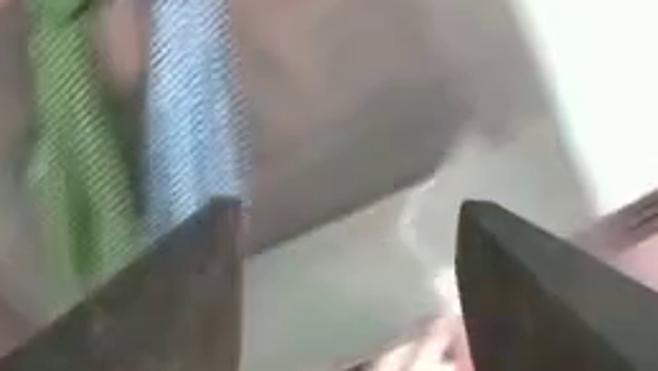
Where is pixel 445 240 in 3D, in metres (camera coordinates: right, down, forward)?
(0.038, 0.017, 0.282)

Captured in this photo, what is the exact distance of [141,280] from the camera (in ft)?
0.258

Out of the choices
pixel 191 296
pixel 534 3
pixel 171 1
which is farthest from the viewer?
pixel 534 3

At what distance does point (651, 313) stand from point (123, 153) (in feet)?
0.479

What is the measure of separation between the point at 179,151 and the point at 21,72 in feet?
0.206

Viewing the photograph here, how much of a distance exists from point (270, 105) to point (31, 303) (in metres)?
0.097

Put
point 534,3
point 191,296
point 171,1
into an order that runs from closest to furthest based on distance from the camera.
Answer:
1. point 191,296
2. point 171,1
3. point 534,3

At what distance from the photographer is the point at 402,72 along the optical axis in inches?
9.75

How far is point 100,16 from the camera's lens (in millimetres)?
187

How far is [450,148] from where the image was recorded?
26.9 cm

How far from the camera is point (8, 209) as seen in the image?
0.237 meters

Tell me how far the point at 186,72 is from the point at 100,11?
0.027m

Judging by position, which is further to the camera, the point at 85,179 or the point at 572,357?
the point at 85,179

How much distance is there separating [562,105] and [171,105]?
14.3 centimetres

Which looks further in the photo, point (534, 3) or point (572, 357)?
point (534, 3)

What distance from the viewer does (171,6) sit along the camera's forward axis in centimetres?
17.6

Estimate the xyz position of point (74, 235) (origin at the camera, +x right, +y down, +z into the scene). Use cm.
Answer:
(-6.3, 1.2, 20.4)

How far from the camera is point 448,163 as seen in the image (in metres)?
0.272

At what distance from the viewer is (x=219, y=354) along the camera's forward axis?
0.281 ft

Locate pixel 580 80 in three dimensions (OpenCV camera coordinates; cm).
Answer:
(8.1, -3.5, 27.0)

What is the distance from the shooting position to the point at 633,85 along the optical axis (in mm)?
276

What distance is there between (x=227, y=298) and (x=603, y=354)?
0.123 ft
